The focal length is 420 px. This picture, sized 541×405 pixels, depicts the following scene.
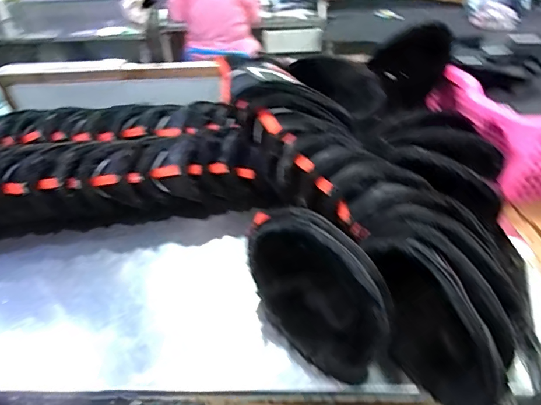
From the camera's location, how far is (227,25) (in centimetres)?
223.4

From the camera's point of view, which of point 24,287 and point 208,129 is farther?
point 208,129

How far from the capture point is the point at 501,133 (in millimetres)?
653

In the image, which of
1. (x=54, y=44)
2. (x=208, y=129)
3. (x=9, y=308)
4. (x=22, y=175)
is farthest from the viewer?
(x=54, y=44)

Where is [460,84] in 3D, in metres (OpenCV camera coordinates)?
(0.311, -0.193, 0.690)

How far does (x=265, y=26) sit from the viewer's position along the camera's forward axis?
2.448 metres

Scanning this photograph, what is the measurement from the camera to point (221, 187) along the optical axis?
76.2 centimetres

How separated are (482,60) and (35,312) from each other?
2.717ft

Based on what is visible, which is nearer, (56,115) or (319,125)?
(319,125)

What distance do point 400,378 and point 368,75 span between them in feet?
1.716

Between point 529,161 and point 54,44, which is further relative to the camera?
point 54,44

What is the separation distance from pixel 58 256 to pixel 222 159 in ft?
1.030

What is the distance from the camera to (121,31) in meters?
2.377

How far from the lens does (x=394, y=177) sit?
1.903 ft

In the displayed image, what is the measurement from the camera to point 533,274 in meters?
0.532

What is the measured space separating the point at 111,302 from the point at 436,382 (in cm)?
43.3

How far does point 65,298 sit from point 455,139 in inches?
24.77

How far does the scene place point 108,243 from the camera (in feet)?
2.357

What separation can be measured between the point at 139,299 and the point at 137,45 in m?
2.112

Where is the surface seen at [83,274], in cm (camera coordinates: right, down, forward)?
(-28.9, 11.2, 65.1)

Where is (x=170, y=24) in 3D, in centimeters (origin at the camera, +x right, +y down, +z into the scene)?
(-57.9, -103.5, 244.0)

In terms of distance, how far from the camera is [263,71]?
2.196ft

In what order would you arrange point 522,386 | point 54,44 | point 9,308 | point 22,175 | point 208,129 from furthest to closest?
point 54,44, point 208,129, point 22,175, point 9,308, point 522,386
